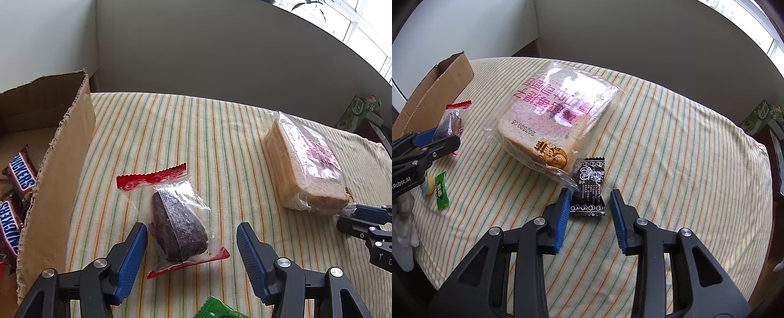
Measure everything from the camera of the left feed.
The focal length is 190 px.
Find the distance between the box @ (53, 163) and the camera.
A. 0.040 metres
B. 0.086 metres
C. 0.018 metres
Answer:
B
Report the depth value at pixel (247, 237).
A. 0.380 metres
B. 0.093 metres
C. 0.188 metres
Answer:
B
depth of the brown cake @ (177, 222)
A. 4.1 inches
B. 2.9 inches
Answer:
A
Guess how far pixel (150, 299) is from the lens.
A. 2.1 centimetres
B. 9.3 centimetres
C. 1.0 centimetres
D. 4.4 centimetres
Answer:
B
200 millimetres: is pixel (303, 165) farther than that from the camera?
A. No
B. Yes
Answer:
A
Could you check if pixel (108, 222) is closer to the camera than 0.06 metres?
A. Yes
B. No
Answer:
B
